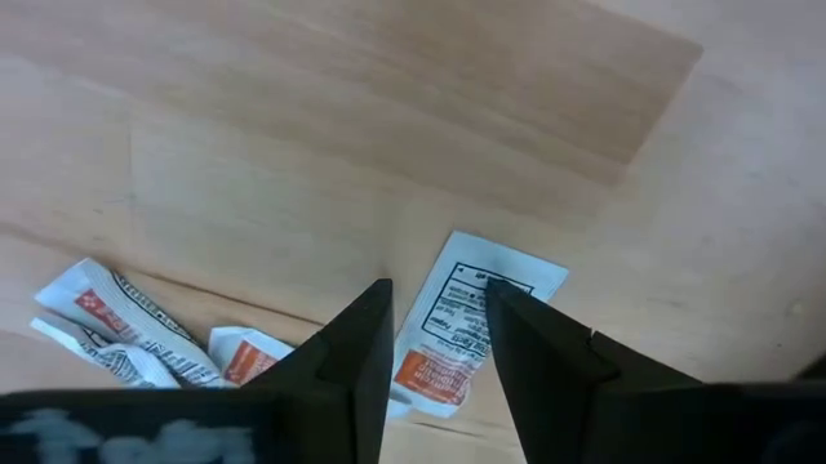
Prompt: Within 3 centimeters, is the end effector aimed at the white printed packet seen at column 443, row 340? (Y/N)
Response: Y.

